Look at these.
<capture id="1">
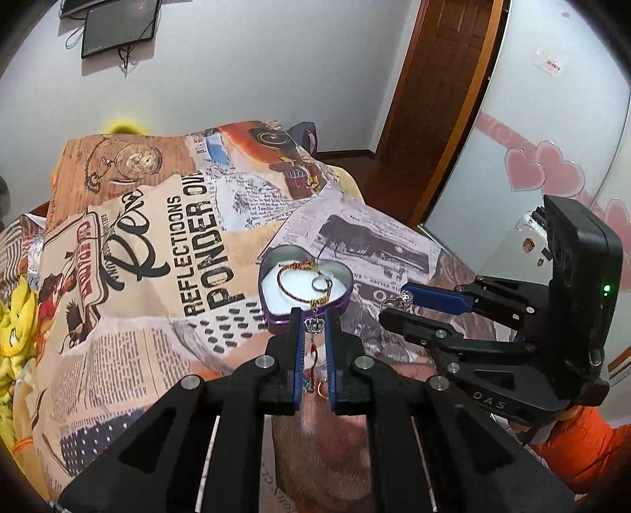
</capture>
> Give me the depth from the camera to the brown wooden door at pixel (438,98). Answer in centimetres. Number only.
142.3
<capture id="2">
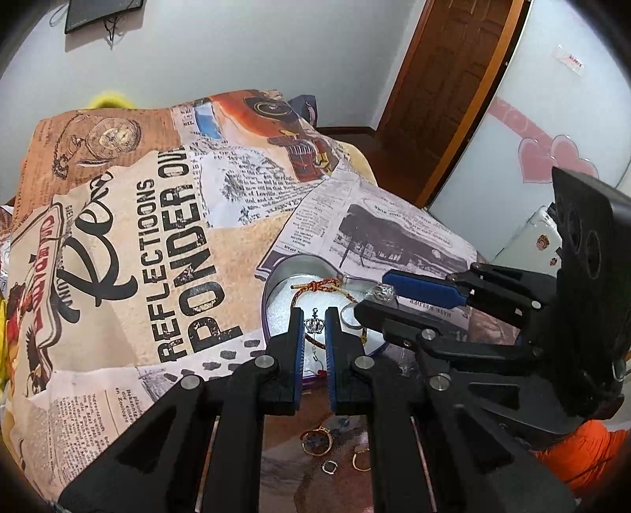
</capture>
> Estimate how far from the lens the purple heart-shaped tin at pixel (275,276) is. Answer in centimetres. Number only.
17.9
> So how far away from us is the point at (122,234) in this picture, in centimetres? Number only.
18.9
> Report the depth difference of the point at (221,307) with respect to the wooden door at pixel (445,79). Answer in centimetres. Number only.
-106.3
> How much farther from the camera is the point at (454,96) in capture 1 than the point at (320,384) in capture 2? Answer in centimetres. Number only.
115.8
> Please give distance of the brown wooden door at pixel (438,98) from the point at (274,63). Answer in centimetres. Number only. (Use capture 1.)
124.3
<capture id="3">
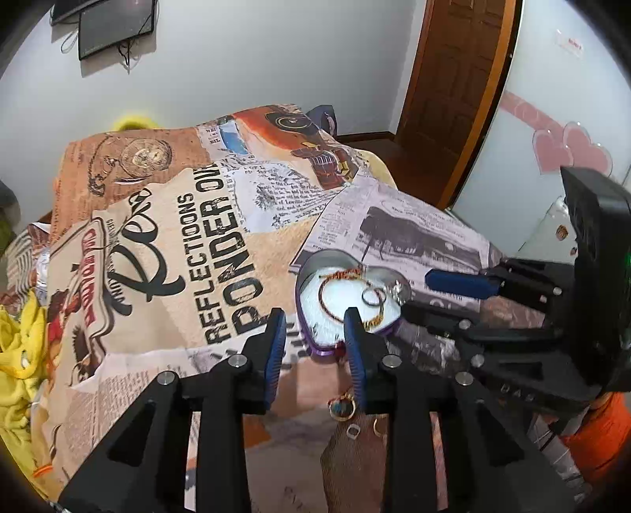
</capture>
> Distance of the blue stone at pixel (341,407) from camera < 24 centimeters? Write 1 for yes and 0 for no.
1
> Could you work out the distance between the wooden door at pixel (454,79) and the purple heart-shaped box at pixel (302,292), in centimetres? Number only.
198.3
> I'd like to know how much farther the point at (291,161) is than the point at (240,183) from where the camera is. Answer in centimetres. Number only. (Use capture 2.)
8.4
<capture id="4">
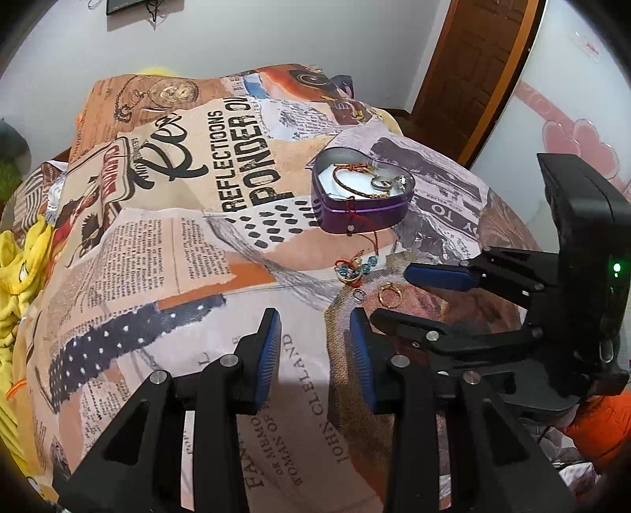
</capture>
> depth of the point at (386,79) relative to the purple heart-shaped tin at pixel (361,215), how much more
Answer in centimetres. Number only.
136.0
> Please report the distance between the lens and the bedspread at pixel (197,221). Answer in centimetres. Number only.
18.0
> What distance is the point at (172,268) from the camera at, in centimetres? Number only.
13.5
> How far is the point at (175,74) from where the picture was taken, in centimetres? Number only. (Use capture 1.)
84.9
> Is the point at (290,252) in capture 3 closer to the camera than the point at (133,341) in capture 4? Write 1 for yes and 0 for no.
0
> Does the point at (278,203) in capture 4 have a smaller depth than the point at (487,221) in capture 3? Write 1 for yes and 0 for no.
1
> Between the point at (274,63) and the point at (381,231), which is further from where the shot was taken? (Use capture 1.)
point at (274,63)
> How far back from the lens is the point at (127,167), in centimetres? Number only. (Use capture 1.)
40.7
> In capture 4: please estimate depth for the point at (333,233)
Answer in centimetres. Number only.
20.4
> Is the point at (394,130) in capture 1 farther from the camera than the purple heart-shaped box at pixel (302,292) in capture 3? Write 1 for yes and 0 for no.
1
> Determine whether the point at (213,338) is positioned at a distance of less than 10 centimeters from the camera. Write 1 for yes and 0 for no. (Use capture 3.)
0
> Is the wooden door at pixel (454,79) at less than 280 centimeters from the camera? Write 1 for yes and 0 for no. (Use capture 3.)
1
